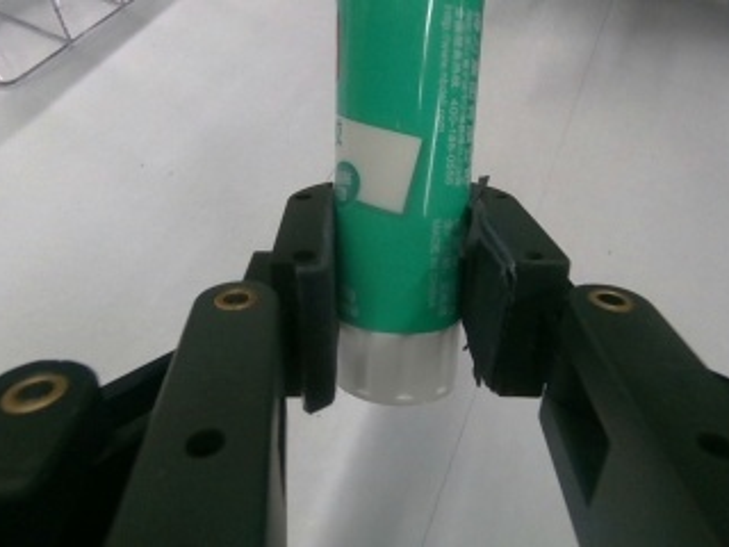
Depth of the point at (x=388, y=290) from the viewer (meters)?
approximately 0.094 metres

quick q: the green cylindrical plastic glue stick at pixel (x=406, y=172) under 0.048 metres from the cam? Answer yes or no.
no

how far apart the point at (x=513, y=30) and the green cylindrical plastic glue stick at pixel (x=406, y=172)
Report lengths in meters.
approximately 0.268 metres

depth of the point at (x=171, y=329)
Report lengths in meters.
approximately 0.180 metres

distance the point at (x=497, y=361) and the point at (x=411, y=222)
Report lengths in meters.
approximately 0.029 metres

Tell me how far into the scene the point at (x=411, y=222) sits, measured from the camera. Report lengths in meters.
approximately 0.091 metres

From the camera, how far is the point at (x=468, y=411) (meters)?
approximately 0.173 metres

